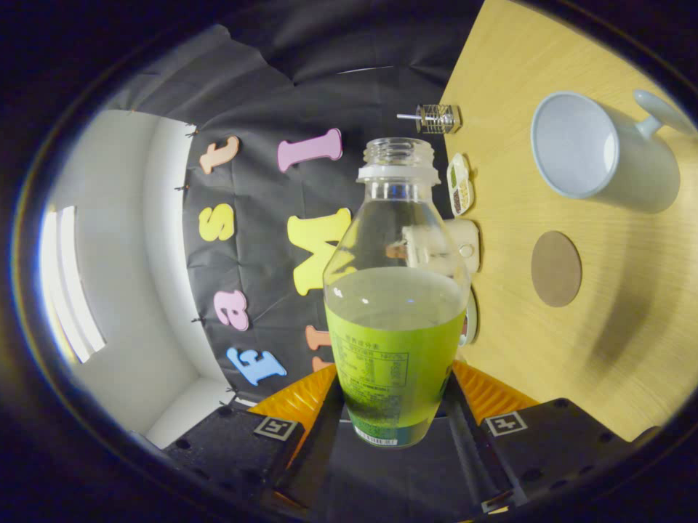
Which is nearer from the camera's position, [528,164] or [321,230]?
[528,164]

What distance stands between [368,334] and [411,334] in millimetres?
14

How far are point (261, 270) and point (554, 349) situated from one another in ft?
3.26

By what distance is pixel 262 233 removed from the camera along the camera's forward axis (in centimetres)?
92.1

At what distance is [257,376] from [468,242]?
1273 millimetres

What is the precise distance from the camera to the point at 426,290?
69 millimetres

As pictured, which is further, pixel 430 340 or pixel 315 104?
pixel 315 104

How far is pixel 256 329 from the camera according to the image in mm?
1012

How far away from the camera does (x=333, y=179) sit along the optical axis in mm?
798

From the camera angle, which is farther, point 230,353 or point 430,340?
point 230,353

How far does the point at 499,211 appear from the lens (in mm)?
334

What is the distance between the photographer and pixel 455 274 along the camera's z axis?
0.07m

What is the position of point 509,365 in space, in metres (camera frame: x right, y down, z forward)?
(0.270, 0.214, 0.299)

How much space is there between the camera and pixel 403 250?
0.07 meters

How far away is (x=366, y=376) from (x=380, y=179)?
0.08m

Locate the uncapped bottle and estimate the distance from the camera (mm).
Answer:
(395, 319), 68 mm

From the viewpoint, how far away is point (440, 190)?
690mm

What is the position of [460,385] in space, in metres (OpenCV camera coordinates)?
(0.047, 0.064, 0.081)
